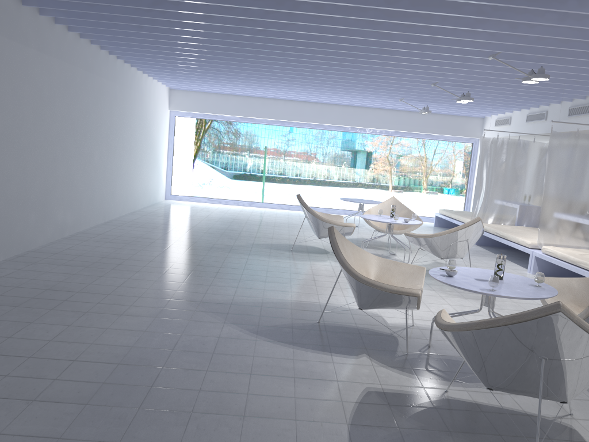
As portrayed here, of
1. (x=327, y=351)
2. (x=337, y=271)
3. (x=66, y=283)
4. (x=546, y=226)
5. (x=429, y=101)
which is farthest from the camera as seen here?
(x=429, y=101)

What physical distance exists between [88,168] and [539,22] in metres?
5.63

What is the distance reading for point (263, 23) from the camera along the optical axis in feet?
16.3

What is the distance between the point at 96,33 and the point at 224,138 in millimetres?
7153

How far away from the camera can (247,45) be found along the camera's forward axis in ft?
19.7

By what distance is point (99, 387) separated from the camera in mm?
2604

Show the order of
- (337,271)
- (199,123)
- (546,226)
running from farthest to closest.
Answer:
(199,123) → (546,226) → (337,271)

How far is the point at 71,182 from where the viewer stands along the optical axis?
6404 millimetres

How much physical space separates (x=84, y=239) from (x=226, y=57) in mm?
3078

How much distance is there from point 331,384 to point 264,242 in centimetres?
448

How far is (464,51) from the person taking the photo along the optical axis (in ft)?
17.6

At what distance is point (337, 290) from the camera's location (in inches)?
194

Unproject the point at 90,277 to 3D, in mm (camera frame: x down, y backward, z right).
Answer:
(510, -4640, -1855)

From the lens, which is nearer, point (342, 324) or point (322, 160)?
point (342, 324)

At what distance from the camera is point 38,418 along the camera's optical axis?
228cm

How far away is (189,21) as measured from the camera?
4967 mm

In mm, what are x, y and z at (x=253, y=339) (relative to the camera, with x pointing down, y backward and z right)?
(803, -3465, -279)

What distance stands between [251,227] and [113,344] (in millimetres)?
5412

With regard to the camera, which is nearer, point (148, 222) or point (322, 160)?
point (148, 222)

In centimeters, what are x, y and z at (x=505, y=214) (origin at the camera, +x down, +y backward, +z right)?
(-11, -886, 367)

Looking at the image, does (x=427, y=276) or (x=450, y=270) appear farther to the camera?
(x=427, y=276)

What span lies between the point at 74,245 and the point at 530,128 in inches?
306

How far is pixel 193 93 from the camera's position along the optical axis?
11.2 m
